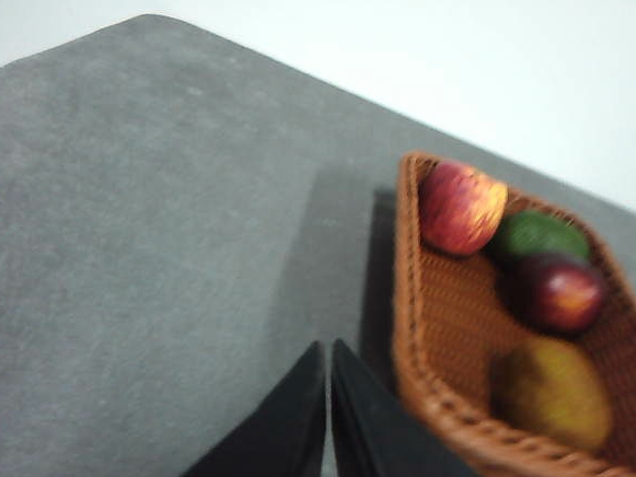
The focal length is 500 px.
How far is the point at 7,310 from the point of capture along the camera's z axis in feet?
0.806

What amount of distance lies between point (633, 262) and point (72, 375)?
2.028ft

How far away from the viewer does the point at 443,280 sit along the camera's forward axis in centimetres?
38.9

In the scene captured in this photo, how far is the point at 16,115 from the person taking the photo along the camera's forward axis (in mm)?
376

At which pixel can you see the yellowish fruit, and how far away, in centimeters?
(553, 393), 26.2 centimeters

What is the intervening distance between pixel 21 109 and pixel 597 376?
46.1 centimetres

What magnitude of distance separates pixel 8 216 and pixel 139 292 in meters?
0.091

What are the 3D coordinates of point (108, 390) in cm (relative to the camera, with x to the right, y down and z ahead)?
(-9.6, 7.0, 23.3)

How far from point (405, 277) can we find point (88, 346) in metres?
0.168

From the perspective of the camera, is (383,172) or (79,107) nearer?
(79,107)

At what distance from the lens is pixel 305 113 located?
1.947ft

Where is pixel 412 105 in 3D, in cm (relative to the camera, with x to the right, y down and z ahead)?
(13.7, -19.4, 71.9)

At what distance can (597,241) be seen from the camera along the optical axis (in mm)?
429

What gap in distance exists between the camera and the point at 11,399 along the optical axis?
214 millimetres

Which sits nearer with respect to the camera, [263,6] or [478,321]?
[478,321]

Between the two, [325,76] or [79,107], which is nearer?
[79,107]

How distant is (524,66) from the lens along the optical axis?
0.675 m

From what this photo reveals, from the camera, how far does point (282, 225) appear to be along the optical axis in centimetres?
38.6
